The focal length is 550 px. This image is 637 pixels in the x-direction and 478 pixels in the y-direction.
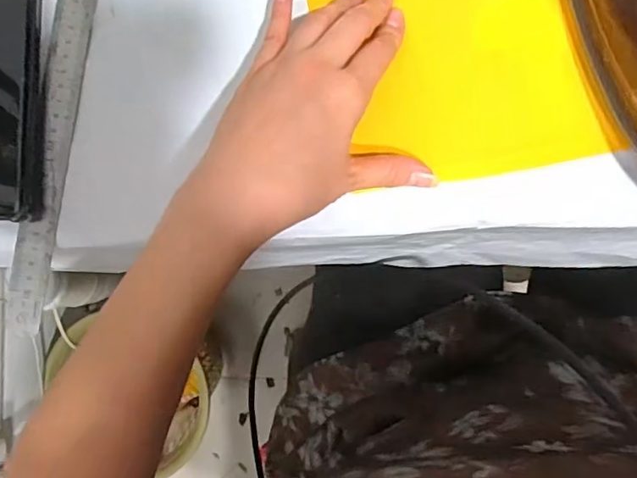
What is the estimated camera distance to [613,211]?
13.52 inches

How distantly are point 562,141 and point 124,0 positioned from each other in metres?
0.29

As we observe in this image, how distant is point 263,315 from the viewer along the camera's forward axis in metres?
1.07

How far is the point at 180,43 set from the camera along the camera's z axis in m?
0.35

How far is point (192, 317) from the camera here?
0.27 metres

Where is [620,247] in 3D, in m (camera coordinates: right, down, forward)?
(0.200, 0.006, 0.392)

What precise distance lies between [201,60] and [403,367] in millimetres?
270

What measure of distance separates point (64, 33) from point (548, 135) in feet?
1.03

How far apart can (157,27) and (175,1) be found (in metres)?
0.02

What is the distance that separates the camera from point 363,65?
0.959ft

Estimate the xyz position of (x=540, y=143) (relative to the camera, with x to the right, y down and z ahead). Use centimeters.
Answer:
(13.1, -5.8, 34.5)

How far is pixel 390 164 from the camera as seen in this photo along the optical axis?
0.32 m

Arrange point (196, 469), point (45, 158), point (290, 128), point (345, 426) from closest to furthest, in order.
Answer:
1. point (290, 128)
2. point (45, 158)
3. point (345, 426)
4. point (196, 469)

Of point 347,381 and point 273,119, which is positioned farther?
point 347,381

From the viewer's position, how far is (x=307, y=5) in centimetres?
34.5

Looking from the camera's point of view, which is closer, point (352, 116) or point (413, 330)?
point (352, 116)

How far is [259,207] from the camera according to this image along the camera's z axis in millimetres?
265

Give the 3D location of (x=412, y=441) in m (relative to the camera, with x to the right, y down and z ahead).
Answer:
(0.055, 0.122, 0.343)

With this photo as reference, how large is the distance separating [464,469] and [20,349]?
671 millimetres

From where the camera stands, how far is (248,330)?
3.489ft

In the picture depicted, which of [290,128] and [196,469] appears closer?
[290,128]

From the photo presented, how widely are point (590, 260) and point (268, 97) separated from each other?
0.26m

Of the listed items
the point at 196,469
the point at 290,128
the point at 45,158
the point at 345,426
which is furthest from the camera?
the point at 196,469
